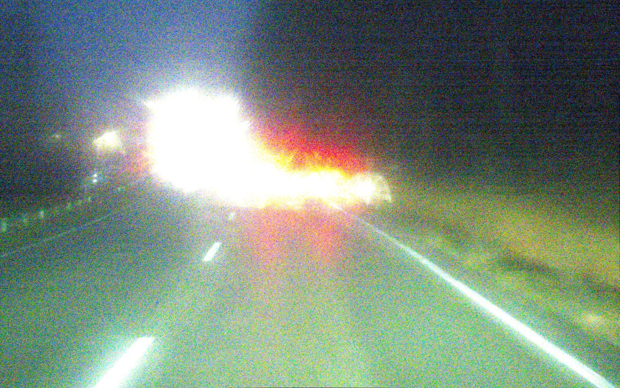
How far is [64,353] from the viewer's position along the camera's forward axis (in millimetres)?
8944

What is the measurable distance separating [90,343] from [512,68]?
33.1m

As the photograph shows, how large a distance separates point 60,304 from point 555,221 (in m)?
10.4

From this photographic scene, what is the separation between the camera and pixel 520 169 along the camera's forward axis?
34696mm

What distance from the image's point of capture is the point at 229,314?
38.3 ft

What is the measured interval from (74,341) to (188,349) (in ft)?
3.84

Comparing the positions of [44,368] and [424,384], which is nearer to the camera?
[424,384]

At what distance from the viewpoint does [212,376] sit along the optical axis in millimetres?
8195

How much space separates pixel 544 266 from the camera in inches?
647

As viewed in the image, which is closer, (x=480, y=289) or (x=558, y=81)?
(x=480, y=289)

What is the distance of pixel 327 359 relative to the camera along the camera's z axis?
880 cm

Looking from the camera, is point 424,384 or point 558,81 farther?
point 558,81

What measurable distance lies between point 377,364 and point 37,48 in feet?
113

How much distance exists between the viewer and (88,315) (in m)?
11.1

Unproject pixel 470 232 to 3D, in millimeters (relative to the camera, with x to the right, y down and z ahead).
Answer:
(3234, 841, 21930)

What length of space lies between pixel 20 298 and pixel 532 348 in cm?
612

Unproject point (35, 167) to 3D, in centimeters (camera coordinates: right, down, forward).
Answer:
(-1011, -85, 4099)

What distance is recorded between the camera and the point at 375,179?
37.1 m

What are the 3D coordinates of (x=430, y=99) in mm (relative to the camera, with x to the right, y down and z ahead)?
(5514, -4035, 49747)

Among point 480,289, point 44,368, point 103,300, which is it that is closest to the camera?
point 44,368

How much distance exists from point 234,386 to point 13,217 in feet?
52.9

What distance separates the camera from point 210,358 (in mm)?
8690

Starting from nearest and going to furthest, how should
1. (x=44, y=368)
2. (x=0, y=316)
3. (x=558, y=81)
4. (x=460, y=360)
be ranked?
(x=44, y=368) < (x=460, y=360) < (x=0, y=316) < (x=558, y=81)
